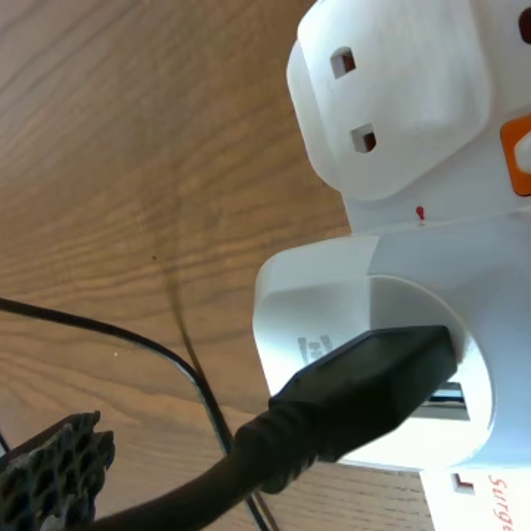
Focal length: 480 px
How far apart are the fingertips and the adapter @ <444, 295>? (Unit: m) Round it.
0.04
